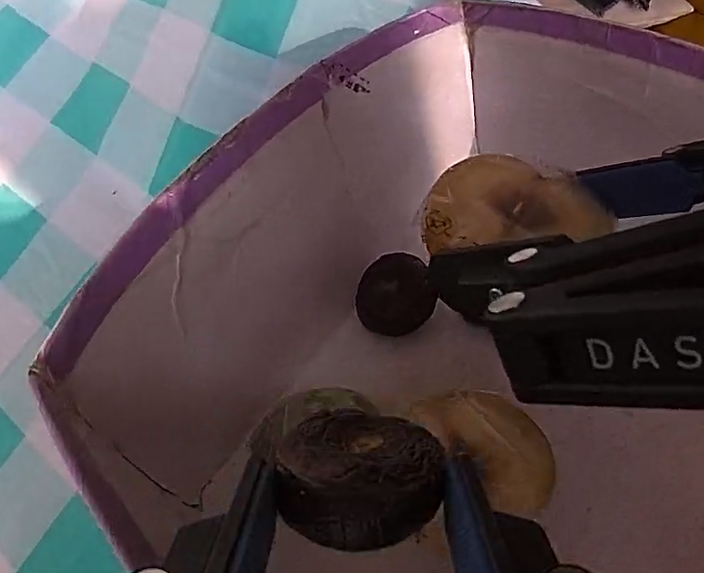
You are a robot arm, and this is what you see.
In camera coordinates, point (x=597, y=509) has a depth of 7.8 in.
Between point (x=367, y=450) and point (x=583, y=430), the lens is nearest to point (x=367, y=450).
Relative to the camera, point (x=252, y=102) is deeper than point (x=542, y=231) by 5.8 in.
Point (x=542, y=231) lies at a distance from point (x=367, y=450) of about 3.6 in.
From the lens, point (x=152, y=103) is about 13.7 in away.
